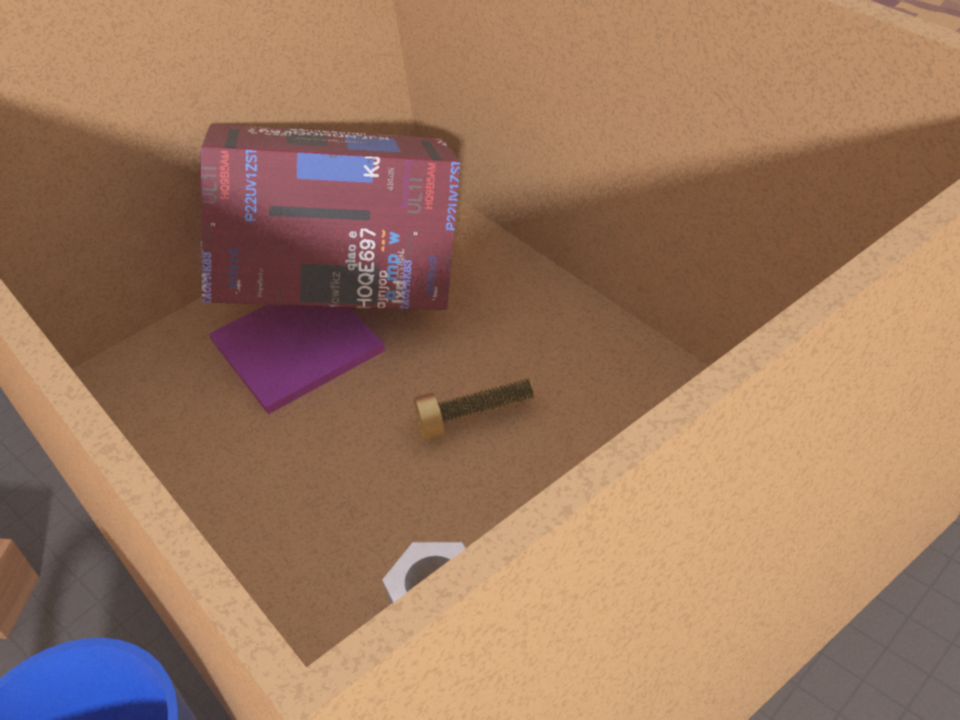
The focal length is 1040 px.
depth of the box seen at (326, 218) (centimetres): 53.5
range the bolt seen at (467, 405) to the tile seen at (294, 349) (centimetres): 11.5
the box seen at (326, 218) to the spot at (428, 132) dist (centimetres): 15.0
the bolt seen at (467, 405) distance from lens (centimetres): 52.6
